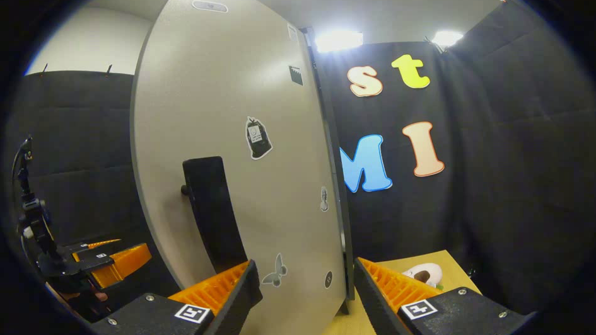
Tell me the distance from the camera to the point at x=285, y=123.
roughly 288 millimeters

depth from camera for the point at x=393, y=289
roughly 86 millimeters

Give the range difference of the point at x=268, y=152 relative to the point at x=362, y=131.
roughly -721 millimeters

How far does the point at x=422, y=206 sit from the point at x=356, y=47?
roughly 1154 millimeters

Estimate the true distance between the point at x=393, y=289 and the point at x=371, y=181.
roughly 878 millimeters

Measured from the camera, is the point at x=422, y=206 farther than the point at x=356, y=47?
no

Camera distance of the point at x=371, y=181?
roughly 913 millimeters

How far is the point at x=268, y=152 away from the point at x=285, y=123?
roughly 68 millimeters

